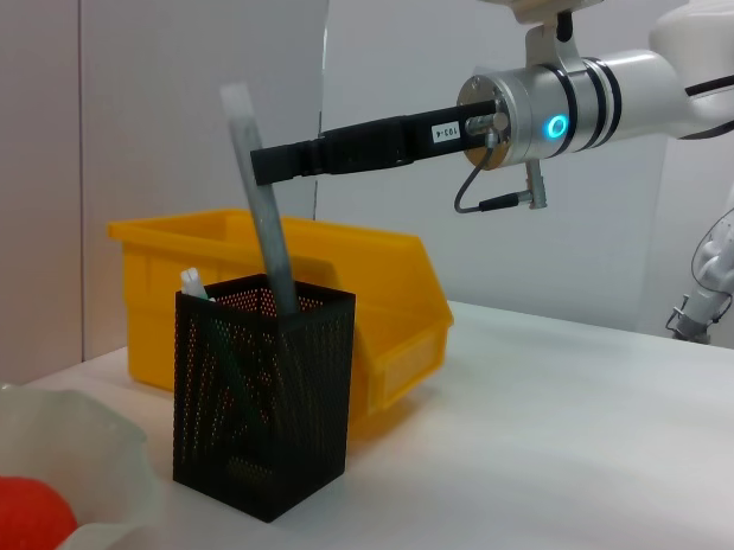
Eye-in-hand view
Quick one: how much further out is pixel (147, 381) than pixel (706, 533)?
approx. 5.3 in
Estimate the camera's range to pixel (621, 512).
approx. 16.2 in
Camera-wise, pixel (591, 397) or pixel (580, 350), which is closer?
pixel (591, 397)
what is the distance from camera to pixel (665, 249) minus the distance to pixel (104, 304)
approx. 64.1 in
Judging from the image, how far is pixel (591, 397) from pixel (665, 249)?
approx. 70.5 in
